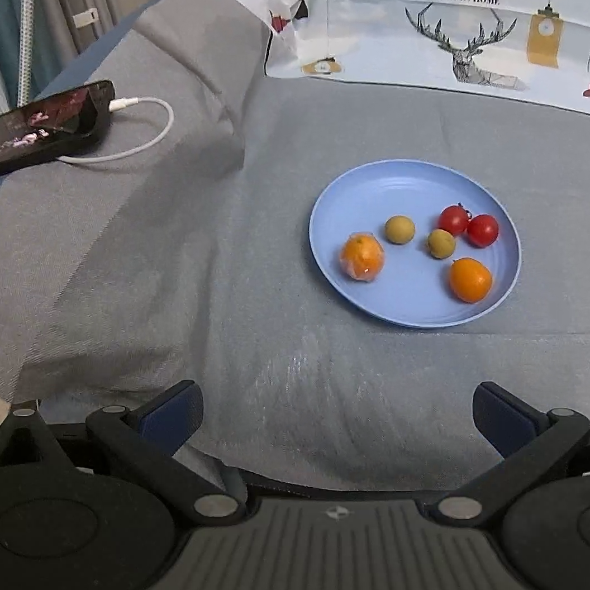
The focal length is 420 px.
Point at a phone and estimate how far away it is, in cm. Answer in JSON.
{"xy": [23, 134], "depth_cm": 22.6}
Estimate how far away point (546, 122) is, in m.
0.513
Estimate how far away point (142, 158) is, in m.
0.258
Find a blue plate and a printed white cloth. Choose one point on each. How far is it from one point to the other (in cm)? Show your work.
Blue plate: pixel (353, 296), depth ≈ 34.6 cm
Printed white cloth: pixel (520, 34), depth ≈ 56.8 cm
Difference across the image ≈ 52.9 cm
Depth difference = 56.8 - 34.6 = 22.2 cm
Distance = √(difference across the image² + depth difference²) = √(52.9² + 22.2²) = 57.4 cm
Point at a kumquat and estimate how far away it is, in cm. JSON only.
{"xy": [470, 279], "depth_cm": 33.4}
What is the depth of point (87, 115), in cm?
23.6
